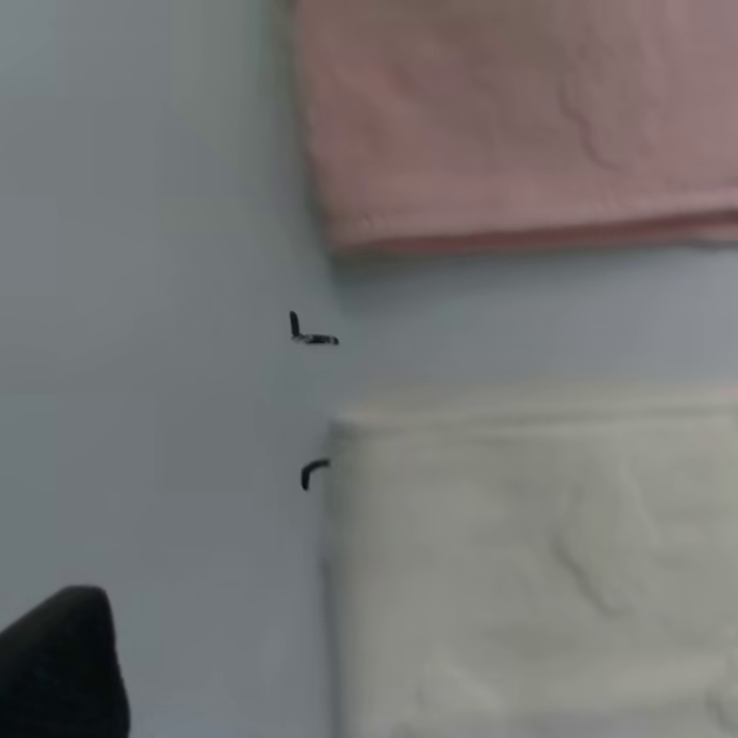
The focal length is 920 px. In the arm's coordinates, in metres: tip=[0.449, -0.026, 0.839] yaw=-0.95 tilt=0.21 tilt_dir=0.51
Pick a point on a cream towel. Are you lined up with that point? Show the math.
Cream towel: at (635, 554)
Spot straight below the gripper: (454, 408)
Gap right in the image: about 0.046 m
Gap up in the image: about -0.038 m
Image right, in the arm's axes = (cos(yaw), sin(yaw)) = (cos(-0.95), sin(-0.95)) = (0.582, -0.813)
Image up, in the arm's axes = (-sin(yaw), cos(yaw)) = (0.813, 0.582)
Move = gap right * image right + gap up * image up = 0.046 * (0.582, -0.813) + (-0.038) * (0.813, 0.582) = (-0.004, -0.060) m
Target = tip + move = (0.449, -0.026) + (-0.004, -0.060) = (0.445, -0.086) m
Distance to move = sqrt((-0.004)^2 + (-0.060)^2) = 0.060 m
Lined up (within 0.02 m)? 0.060 >= 0.02, so no
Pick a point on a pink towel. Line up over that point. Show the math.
Pink towel: at (605, 123)
Spot straight below the gripper: (454, 408)
Gap right in the image: about 0.038 m
Gap up in the image: about 0.070 m
Image right, in the arm's axes = (cos(yaw), sin(yaw)) = (cos(-0.95), sin(-0.95)) = (0.582, -0.813)
Image up, in the arm's axes = (-sin(yaw), cos(yaw)) = (0.813, 0.582)
Move = gap right * image right + gap up * image up = 0.038 * (0.582, -0.813) + 0.070 * (0.813, 0.582) = (0.079, 0.010) m
Target = tip + move = (0.449, -0.026) + (0.079, 0.010) = (0.528, -0.016) m
Distance to move = sqrt(0.079^2 + 0.010^2) = 0.080 m
Already lined up (within 0.02 m)? 0.080 >= 0.02, so no
